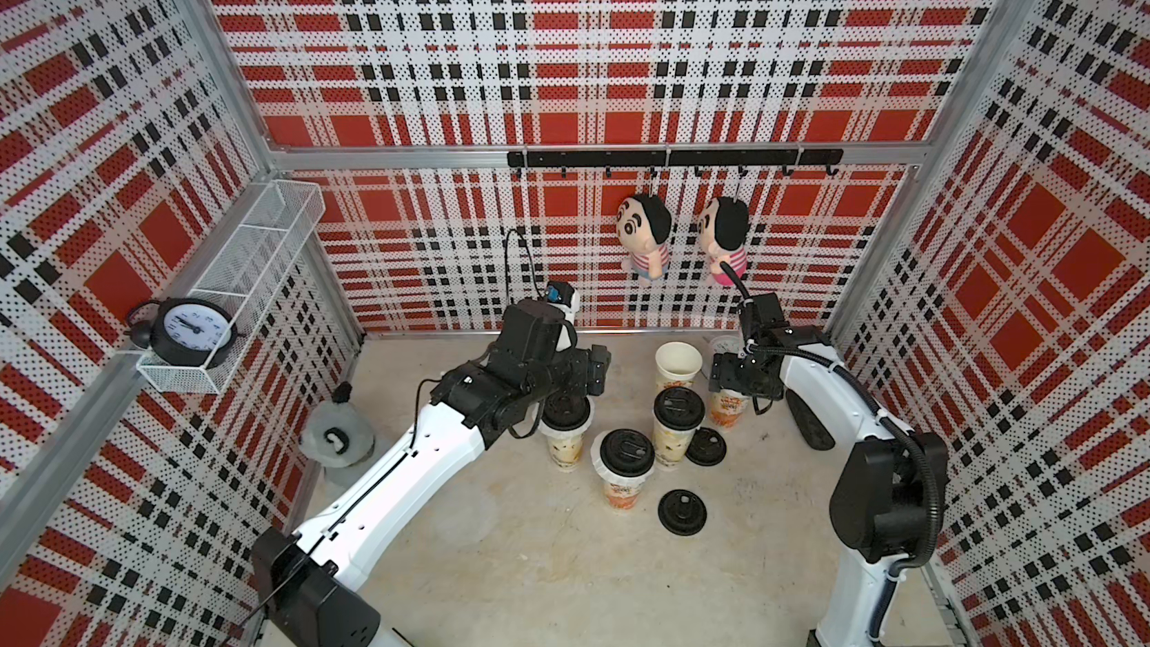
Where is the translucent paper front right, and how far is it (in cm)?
(602, 468), 80.9 cm
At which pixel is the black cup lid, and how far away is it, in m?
(567, 410), 0.863 m
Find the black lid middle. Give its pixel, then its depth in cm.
(626, 451), 81.1 cm
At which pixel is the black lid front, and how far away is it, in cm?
(682, 512), 92.6 cm
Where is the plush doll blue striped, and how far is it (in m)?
(642, 232), 0.933 m
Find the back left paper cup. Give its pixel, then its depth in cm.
(676, 361), 97.7 cm
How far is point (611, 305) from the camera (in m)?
1.257
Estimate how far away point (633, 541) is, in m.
0.907
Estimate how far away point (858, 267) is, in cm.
113.0
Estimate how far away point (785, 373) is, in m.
0.675
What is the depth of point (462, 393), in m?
0.523
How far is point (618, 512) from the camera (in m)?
0.927
